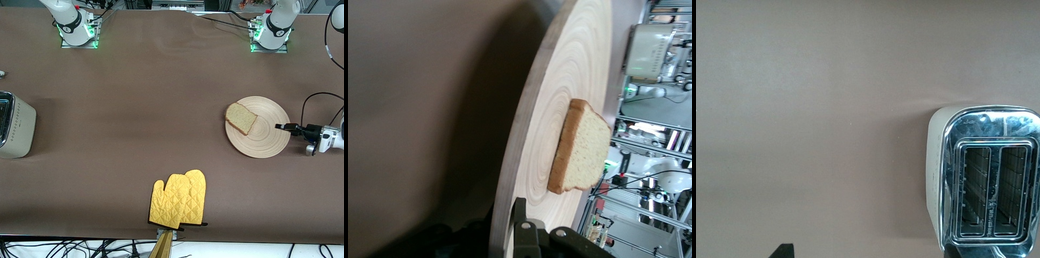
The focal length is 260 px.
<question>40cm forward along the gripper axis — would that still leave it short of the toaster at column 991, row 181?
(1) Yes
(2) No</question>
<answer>(2) No</answer>
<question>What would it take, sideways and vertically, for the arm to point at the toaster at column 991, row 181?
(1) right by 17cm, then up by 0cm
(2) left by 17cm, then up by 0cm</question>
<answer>(1) right by 17cm, then up by 0cm</answer>
